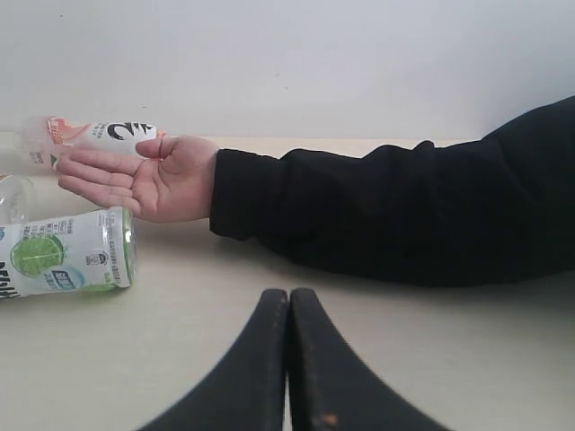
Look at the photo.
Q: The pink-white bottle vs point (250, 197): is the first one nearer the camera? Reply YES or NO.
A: NO
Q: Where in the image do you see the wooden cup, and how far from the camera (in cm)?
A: I can't see the wooden cup here.
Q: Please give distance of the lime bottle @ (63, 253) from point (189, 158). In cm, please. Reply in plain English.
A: Measured point to point, the lime bottle @ (63, 253) and point (189, 158) are 12.3 centimetres apart.
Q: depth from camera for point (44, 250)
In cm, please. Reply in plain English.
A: Seen from the camera, point (44, 250) lies at a depth of 34.8 centimetres.
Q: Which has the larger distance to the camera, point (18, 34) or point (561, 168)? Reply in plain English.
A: Of point (18, 34) and point (561, 168), the more distant from the viewpoint is point (18, 34).
